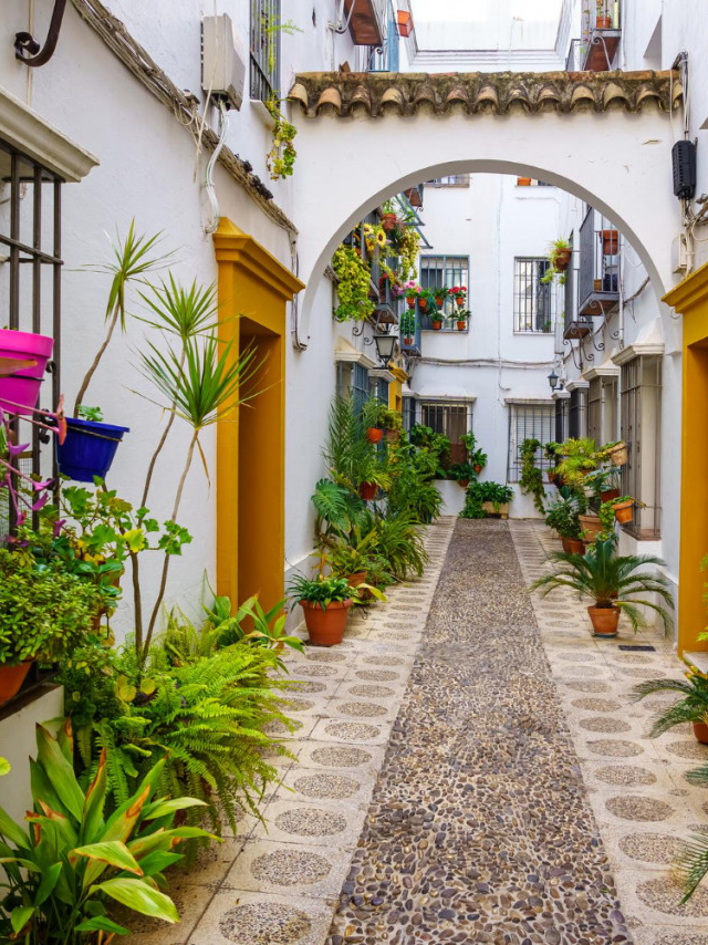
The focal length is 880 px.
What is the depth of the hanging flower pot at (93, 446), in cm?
290.0
